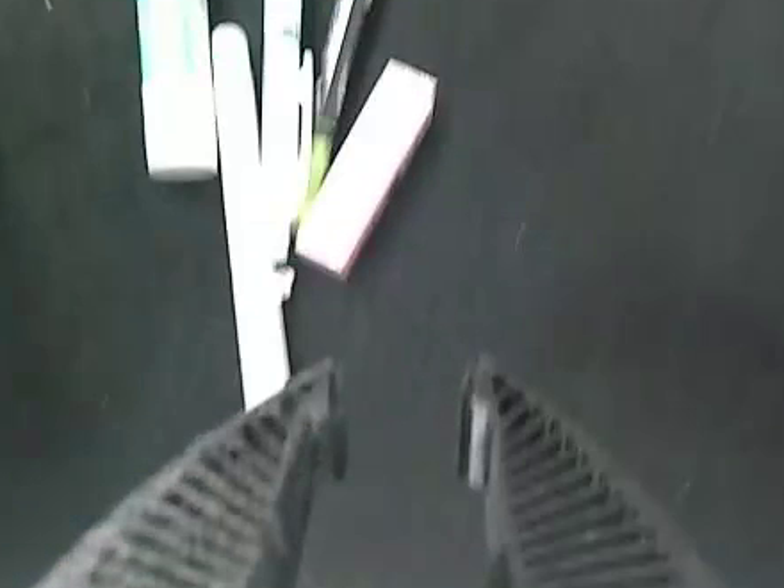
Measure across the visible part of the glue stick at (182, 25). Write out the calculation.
Real span ≈ 2.1 cm
Edges: (137, 28), (210, 24)
Span in the image = √((210 - 137)² + (28 - 24)²) = 73 px
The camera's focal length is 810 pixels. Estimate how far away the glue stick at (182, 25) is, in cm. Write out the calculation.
Distance = focal length · real span / span in the image = 810 · 2.1 / 73 = 23.3 cm
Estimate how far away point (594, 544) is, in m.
0.093
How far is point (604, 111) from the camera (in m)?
0.260
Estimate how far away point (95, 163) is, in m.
0.248
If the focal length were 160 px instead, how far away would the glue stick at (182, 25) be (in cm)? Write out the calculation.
Distance = focal length · real span / span in the image = 160 · 2.1 / 73 = 4.6 cm
